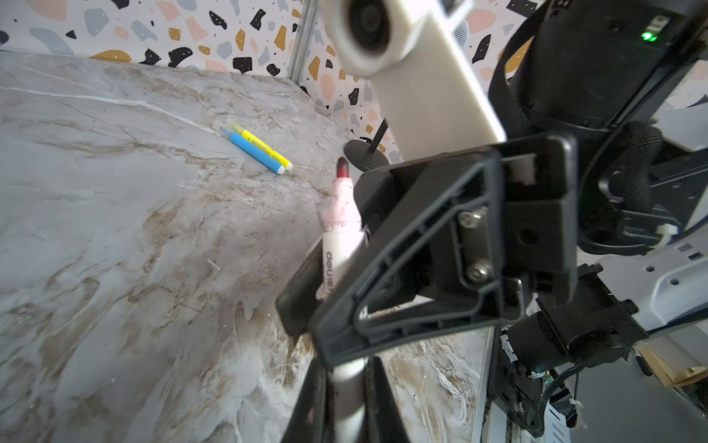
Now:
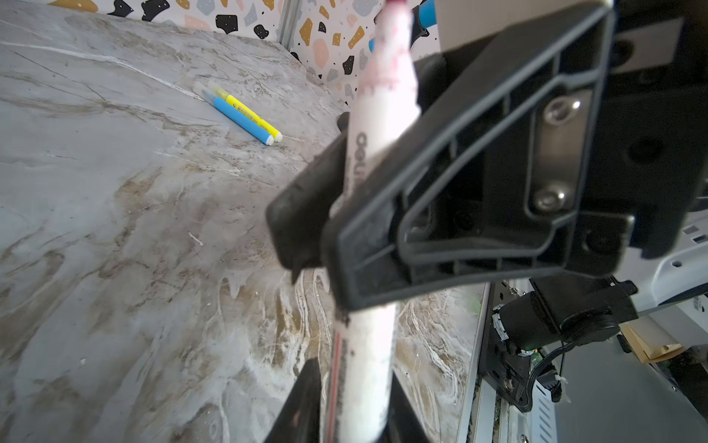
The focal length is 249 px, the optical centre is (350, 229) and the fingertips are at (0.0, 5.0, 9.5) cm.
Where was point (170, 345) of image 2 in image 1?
[190, 365]
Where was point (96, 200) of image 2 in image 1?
[127, 230]
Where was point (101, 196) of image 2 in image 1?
[131, 226]
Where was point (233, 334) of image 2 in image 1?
[247, 354]
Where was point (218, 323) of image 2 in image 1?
[233, 344]
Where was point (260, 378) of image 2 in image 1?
[272, 398]
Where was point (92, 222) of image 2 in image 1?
[123, 251]
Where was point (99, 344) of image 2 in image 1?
[127, 363]
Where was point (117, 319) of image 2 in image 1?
[143, 340]
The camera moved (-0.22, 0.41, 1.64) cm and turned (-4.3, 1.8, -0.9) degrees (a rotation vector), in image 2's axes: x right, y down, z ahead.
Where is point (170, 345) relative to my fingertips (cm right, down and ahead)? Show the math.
Same point in image 1: (190, 365)
Lens distortion: small, but non-square pixels can throw off triangulation
Depth by eye: about 18.3 cm
Right of the camera: about -13.2 cm
Down from the camera: about 7.9 cm
From the fingertips = (right, down, depth) - fingertips = (-13.2, 7.9, 18.3) - (0.0, 5.0, 9.5) = (-13.2, 2.9, 8.8) cm
Between the fingers? no
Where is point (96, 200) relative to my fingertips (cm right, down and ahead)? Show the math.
Same point in image 1: (127, 230)
Lens distortion: small
With the camera's turn undone = (127, 230) rotated by (4.3, -1.8, 0.9) degrees = (112, 207)
Shift in x = 112 - 96 = 16 px
Pixels from centre = 112 - 350 = -238 px
Depth = (focal length * move right - pixels from centre * move ahead) / shift = (249 * (-0.22) - (-238) * 1.64) / 16 = (-54.78 - (-390.32)) / 16 = 335.54 / 16 = 21.0 cm
Right of the camera = (x - centre x) * depth / focal length = (96 - 350) * 21.0 / 249 = -21.4 cm
Down from the camera = (y - centre y) * depth / focal length = (200 - 229) * 21.0 / 249 = -2.4 cm
From the fingertips = (right, down, depth) - fingertips = (-21.4, -2.4, 21.0) - (0.0, 5.0, 9.5) = (-21.4, -7.4, 11.5) cm
Between the fingers? no
